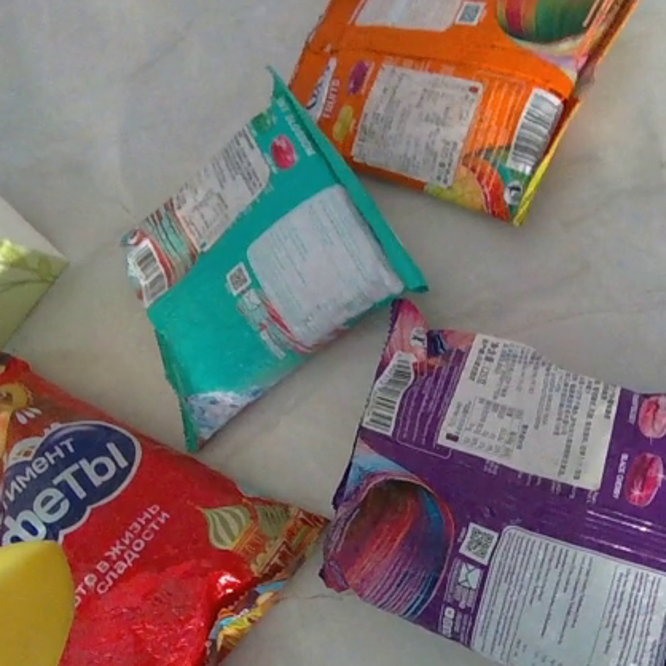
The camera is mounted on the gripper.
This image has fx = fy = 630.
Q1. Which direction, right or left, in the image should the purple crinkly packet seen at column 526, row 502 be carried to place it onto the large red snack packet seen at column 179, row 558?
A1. left

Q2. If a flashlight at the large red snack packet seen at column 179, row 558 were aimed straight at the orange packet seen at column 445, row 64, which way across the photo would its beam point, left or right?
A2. right

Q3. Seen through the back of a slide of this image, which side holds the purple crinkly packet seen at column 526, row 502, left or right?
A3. left

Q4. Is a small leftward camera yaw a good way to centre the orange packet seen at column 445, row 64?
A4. no

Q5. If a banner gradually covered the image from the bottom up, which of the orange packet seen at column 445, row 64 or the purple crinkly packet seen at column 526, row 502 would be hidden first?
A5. the purple crinkly packet

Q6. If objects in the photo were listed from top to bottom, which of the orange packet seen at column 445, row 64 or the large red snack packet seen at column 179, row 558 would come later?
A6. the large red snack packet

